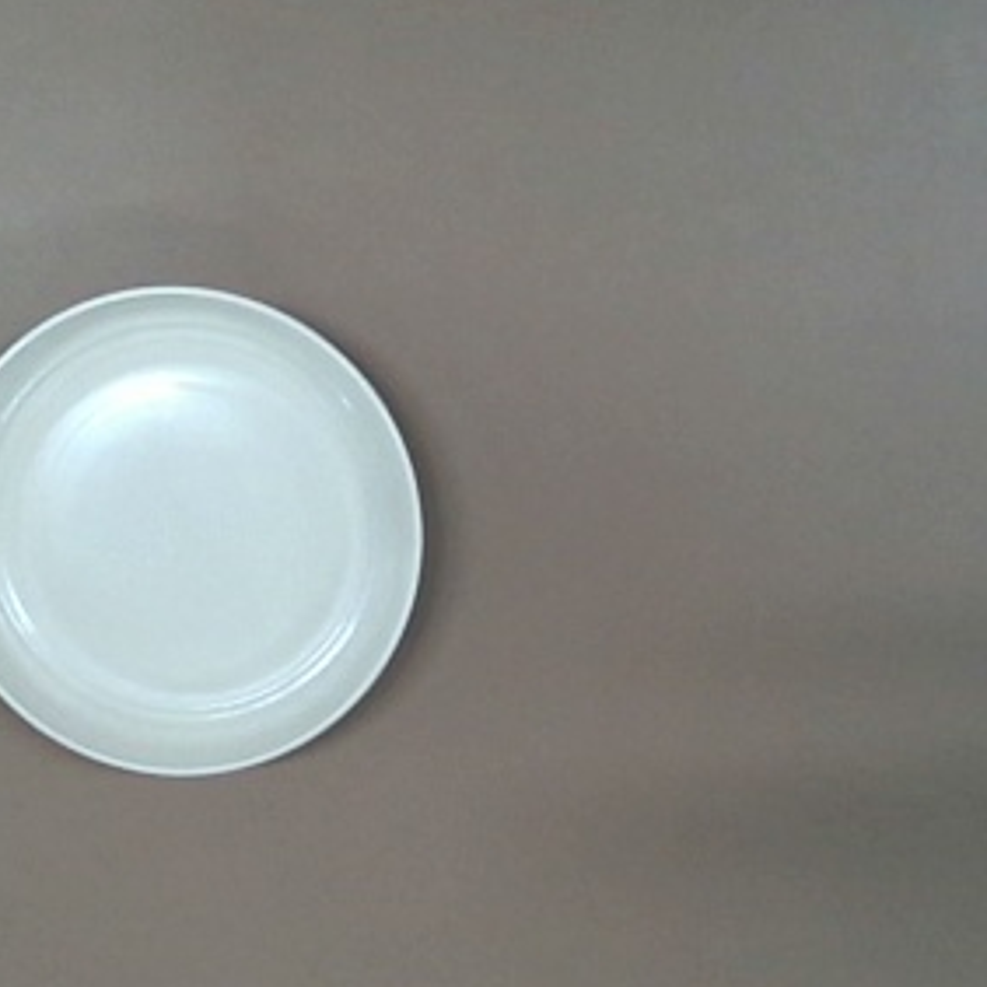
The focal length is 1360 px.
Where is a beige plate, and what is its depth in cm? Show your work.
Pixel: (180, 537)
Opposite edges: (178, 288), (178, 775)
Size in pixels = 775 - 288 = 487 px
True size: about 19.9 cm
Depth = focal length * true size / size in pixels = 1360 * 19.9 / 487 = 55.6 cm
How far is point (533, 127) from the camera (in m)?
0.537
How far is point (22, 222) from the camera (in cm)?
55.4
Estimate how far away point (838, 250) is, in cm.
53.8
